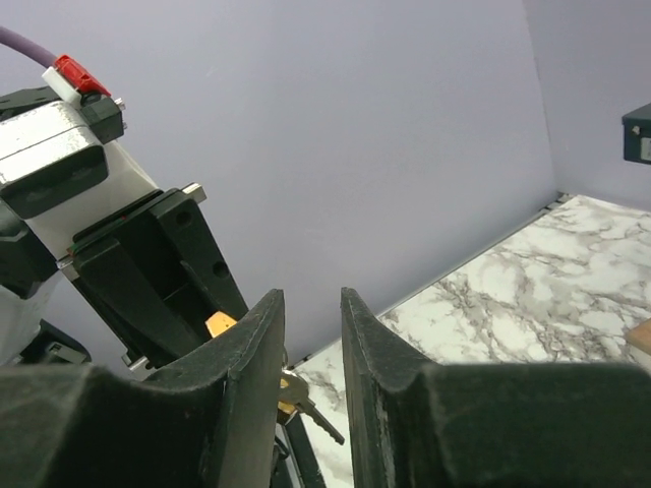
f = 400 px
Looking at this photo, what's the depth of the spot at pixel (x=239, y=456), in millimeters? No need to be exact. Answer in a sentence.
Answer: From the viewpoint of this photo, the spot at pixel (x=239, y=456) is 72 mm away.
Looking at this photo, what's the depth of the spot at pixel (x=55, y=21), in millimeters? No need to be exact. Answer in a sentence.
Answer: From the viewpoint of this photo, the spot at pixel (x=55, y=21) is 495 mm away.
Looking at this photo, what's the depth of the spot at pixel (x=180, y=16), in millimeters? No need to be exact. Answer in a sentence.
Answer: From the viewpoint of this photo, the spot at pixel (x=180, y=16) is 540 mm away.
Looking at this photo, what's the depth of the spot at pixel (x=105, y=229), in millimeters? No need to be exact. Answer in a sentence.
Answer: From the viewpoint of this photo, the spot at pixel (x=105, y=229) is 191 mm away.
Looking at this photo, what's the depth of the spot at pixel (x=212, y=208), in millimeters? No need to be exact. Answer in a sentence.
Answer: From the viewpoint of this photo, the spot at pixel (x=212, y=208) is 644 mm away.
Looking at this photo, what's the depth of the spot at pixel (x=552, y=116), in millimeters? No need to be exact. Answer in a sentence.
Answer: From the viewpoint of this photo, the spot at pixel (x=552, y=116) is 798 mm away.
What is the distance between the camera and the spot at pixel (x=179, y=282), in millimeters? No need to be exact. Answer in a sentence.
Answer: The range from the camera to the spot at pixel (x=179, y=282) is 205 mm.
